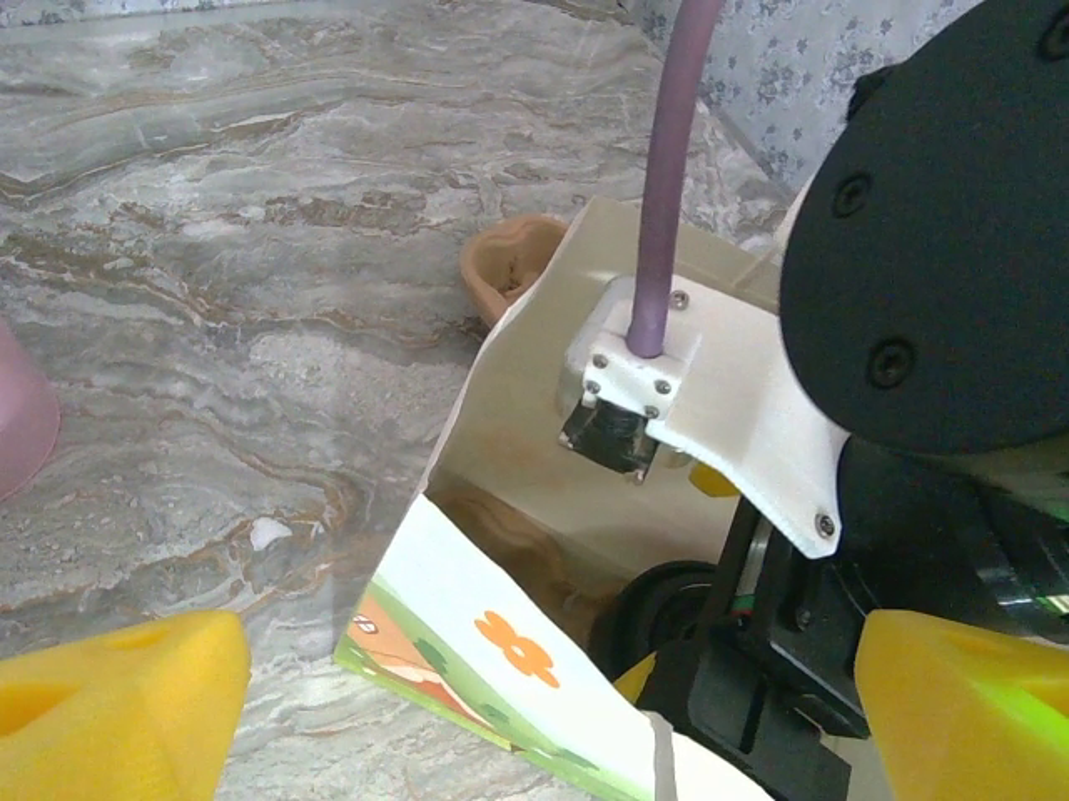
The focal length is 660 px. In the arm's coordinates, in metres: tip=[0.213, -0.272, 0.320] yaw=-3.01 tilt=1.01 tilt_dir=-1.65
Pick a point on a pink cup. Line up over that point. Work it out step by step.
Pink cup: at (27, 399)
Going straight down, the gripper lands at: (365, 744)
Error right in the image ≈ -0.190 m
Error up in the image ≈ 0.146 m
Image right, in the arm's axes = (cos(yaw), sin(yaw)) = (cos(-3.01), sin(-3.01)) = (-0.991, -0.131)
Image up, in the arm's axes = (-sin(yaw), cos(yaw)) = (0.131, -0.991)
Move = error right × image right + error up × image up = -0.190 × (-0.991, -0.131) + 0.146 × (0.131, -0.991) = (0.207, -0.120) m
Goal = tip + move = (0.213, -0.272) + (0.207, -0.120) = (0.420, -0.392) m
Distance to move = √(0.207² + (-0.120)²) = 0.239 m
Lined up already (within 0.02 m)? 0.239 ≥ 0.02, so no
